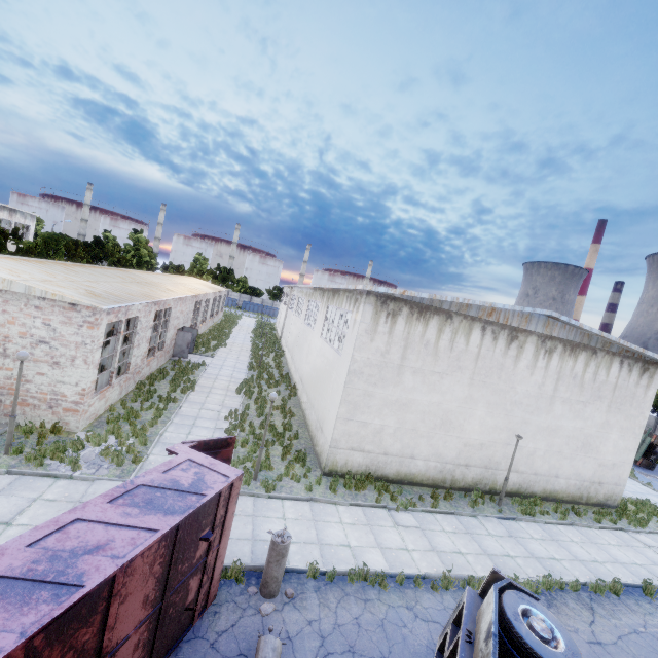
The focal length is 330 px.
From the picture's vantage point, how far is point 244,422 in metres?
17.2

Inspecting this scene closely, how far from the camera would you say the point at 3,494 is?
9.08 m

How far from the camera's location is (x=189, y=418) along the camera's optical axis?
53.2 feet

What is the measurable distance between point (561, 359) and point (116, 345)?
67.8 ft

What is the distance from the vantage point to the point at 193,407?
17656 millimetres

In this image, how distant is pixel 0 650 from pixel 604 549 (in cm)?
1850

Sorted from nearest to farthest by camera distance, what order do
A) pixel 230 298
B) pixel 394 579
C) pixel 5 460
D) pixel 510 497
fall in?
pixel 394 579 → pixel 5 460 → pixel 510 497 → pixel 230 298

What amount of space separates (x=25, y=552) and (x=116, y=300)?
12.2 metres

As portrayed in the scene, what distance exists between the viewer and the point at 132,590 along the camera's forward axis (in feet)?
15.7

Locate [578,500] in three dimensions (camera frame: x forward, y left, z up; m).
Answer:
(16.84, -12.76, -8.76)

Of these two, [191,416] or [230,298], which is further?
[230,298]

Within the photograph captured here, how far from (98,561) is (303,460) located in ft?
35.4

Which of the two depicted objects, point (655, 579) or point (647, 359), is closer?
point (655, 579)

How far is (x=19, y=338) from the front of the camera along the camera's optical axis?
12.1 m

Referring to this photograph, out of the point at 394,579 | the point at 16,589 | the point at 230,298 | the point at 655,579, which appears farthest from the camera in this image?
the point at 230,298

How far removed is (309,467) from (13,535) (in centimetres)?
903

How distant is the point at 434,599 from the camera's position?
8938mm

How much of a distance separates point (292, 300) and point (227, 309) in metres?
36.1

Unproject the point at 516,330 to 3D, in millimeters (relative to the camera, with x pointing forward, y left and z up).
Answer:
(14797, -8439, -69)

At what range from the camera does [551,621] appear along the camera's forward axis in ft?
19.0

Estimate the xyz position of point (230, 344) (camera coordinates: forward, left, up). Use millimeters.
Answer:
(36312, 10837, -1759)

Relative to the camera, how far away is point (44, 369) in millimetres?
12352
